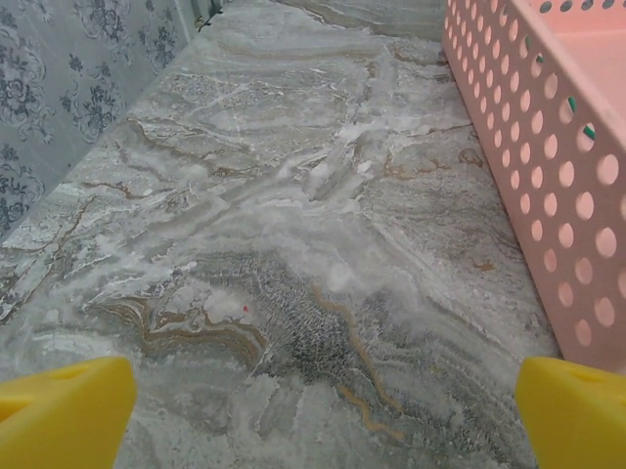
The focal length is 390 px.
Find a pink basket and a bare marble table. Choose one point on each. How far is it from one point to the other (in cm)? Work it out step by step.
Pink basket: at (548, 147), depth ≈ 14.2 cm
Bare marble table: at (293, 244), depth ≈ 18.9 cm
Difference across the image ≈ 10.5 cm
Depth difference = 18.9 - 14.2 = 4.7 cm
Distance = sqrt(difference across the image^2 + depth difference^2) = sqrt(10.5^2 + 4.7^2) = 11.5 cm
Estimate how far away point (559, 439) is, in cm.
7.8
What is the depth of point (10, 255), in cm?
19.8
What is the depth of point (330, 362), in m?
0.152
